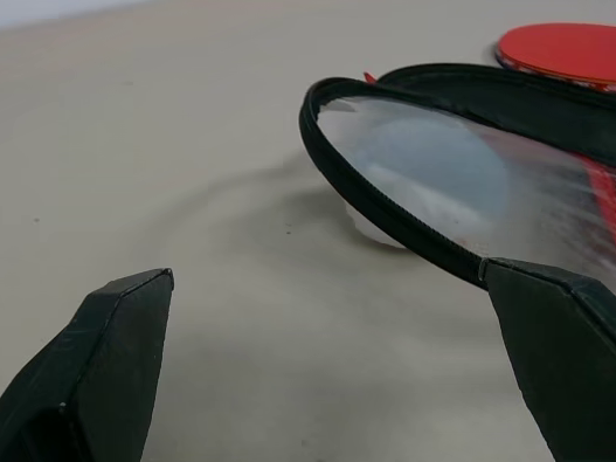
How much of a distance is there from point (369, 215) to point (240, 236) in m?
0.11

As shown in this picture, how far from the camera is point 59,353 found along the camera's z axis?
0.207 feet

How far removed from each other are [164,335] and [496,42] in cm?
50.6

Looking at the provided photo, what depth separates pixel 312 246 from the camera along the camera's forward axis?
0.786ft

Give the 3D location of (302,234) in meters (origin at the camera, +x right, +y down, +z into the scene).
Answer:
(-0.003, 0.002, 0.245)

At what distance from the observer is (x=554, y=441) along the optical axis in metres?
0.08

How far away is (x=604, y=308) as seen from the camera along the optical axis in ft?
0.24

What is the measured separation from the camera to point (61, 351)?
6.4 centimetres

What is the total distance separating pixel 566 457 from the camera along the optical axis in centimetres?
7.7

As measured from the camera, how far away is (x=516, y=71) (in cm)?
40.2

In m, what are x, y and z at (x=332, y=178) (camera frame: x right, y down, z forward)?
(0.008, -0.018, 0.157)

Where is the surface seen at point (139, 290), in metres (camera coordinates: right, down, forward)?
(-0.031, 0.011, 0.083)

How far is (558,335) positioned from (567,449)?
1.8cm

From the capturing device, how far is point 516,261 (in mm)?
101

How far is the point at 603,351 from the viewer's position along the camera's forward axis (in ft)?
0.22

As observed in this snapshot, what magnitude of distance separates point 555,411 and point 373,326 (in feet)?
0.40
